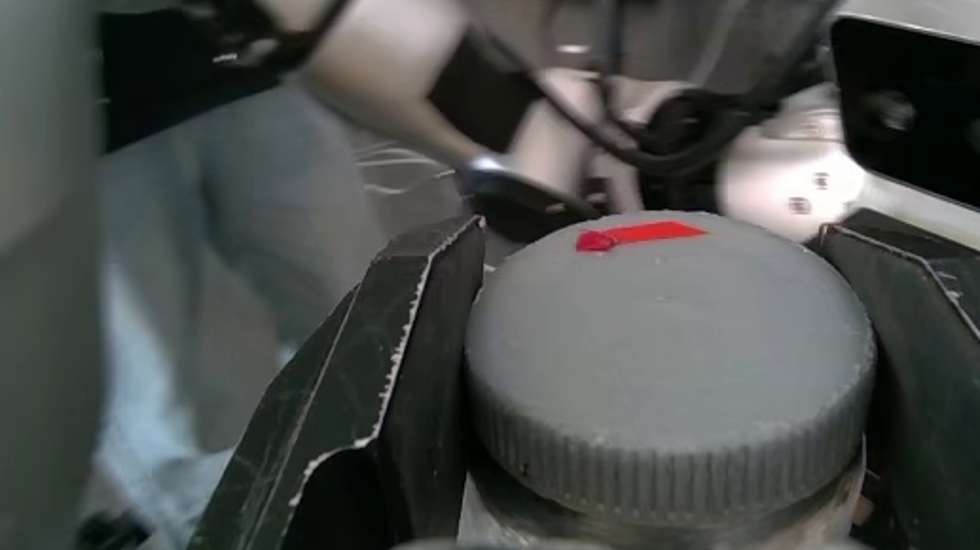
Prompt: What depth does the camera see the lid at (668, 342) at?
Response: 0.080 m

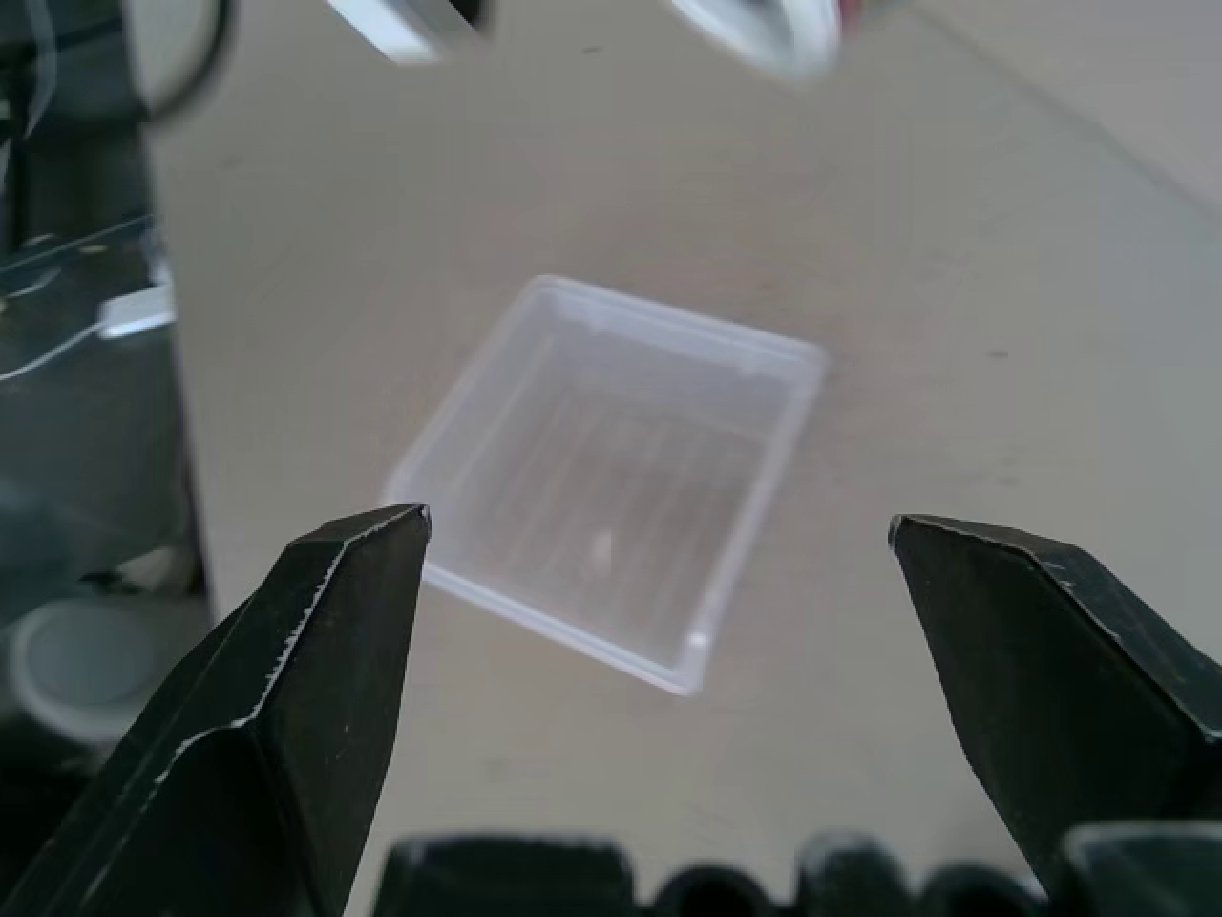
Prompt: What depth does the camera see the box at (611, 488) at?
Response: 0.264 m

